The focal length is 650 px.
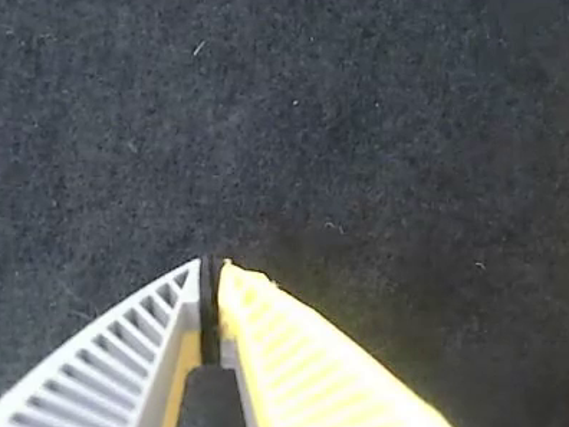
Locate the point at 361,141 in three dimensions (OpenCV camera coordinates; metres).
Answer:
(0.018, -0.017, 0.154)

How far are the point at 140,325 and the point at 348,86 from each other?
0.08 meters

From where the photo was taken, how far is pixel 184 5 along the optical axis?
156 millimetres

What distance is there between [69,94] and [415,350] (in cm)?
10.0

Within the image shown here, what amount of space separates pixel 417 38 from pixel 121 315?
0.10 m

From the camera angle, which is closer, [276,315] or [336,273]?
[276,315]

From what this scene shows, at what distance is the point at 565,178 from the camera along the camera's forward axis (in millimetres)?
155

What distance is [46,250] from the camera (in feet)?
0.49

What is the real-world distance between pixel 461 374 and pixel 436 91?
6.5cm

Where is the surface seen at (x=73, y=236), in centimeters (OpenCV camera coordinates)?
(-4.9, 0.5, 14.9)

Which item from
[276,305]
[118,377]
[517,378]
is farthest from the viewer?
[517,378]

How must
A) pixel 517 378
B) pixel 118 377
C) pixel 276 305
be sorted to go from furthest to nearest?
pixel 517 378
pixel 276 305
pixel 118 377

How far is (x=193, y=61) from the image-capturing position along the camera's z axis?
0.508ft

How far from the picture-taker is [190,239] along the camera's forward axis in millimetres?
150

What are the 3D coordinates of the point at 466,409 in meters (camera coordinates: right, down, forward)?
(0.039, 0.042, 0.148)

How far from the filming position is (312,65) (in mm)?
156

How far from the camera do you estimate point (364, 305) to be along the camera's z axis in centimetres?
15.0

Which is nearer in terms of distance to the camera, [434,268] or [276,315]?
[276,315]

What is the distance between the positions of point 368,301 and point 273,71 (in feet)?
0.19

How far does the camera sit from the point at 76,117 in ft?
0.50

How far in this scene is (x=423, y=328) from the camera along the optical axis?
0.491 ft

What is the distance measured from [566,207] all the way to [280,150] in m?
0.07

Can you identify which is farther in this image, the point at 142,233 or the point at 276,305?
the point at 142,233
